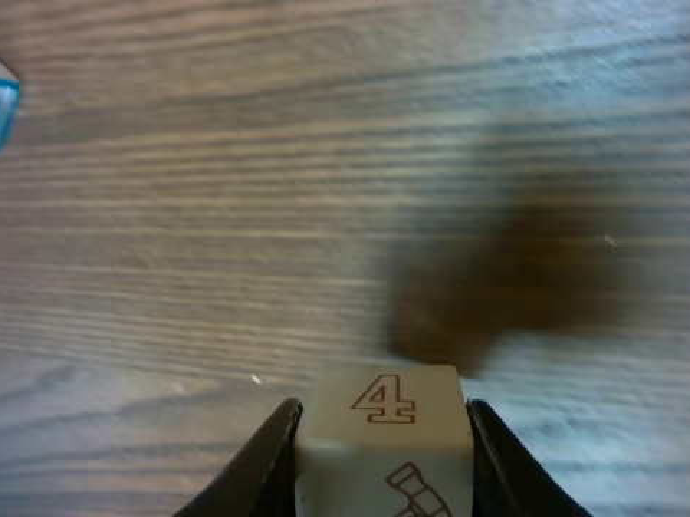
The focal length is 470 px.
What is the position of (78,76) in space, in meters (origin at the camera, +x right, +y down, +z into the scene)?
(-0.087, -0.060, 0.159)

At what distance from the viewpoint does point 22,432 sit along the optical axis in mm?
207

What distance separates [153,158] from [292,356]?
0.253ft

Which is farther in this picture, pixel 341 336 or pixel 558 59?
pixel 341 336

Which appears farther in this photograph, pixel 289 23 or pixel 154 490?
pixel 154 490

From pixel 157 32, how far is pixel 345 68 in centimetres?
6.3

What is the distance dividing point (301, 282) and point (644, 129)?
97 mm

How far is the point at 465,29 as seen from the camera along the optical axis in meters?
0.11

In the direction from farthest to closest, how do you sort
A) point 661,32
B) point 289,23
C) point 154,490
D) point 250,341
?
point 154,490 > point 250,341 > point 289,23 > point 661,32

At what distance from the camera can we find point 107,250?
0.552 ft

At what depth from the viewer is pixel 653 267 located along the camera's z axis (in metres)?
0.10

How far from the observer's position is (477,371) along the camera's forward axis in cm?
12.4

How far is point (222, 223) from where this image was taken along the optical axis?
14.8 cm

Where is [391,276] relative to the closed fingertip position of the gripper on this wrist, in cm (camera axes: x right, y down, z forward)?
(0.6, -2.9, 3.4)

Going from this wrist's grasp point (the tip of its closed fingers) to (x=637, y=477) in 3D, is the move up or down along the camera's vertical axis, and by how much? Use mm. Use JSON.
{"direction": "down", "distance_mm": 22}

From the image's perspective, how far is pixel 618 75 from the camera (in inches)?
3.89

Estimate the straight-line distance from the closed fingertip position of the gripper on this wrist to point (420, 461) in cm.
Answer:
2.0

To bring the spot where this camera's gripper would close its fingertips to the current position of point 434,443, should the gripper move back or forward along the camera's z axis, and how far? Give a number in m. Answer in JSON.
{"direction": "back", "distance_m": 0.019}

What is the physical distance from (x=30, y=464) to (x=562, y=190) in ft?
0.77

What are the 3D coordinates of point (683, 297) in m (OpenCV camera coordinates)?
(0.079, 0.009, 0.102)

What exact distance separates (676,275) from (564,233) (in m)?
0.03

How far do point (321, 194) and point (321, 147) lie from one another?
0.01 meters

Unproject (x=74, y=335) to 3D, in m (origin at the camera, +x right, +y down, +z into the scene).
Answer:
(-0.101, 0.029, 0.183)

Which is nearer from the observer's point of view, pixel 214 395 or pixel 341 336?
pixel 341 336

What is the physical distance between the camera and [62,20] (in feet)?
0.52

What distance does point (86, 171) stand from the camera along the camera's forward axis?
0.17m

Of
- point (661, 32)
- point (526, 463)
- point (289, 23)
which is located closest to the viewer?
point (526, 463)
